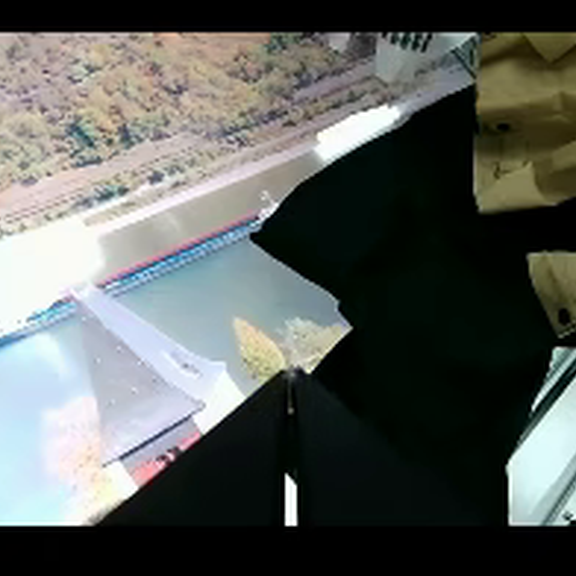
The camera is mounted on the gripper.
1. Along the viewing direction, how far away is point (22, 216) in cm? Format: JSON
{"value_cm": 63.2}
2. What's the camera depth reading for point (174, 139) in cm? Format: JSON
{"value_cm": 76.1}
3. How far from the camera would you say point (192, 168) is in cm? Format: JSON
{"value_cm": 76.6}
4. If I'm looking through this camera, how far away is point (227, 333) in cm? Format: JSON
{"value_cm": 71.1}
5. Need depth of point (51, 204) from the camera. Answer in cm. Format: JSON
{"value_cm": 65.5}
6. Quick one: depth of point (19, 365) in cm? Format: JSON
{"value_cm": 58.6}
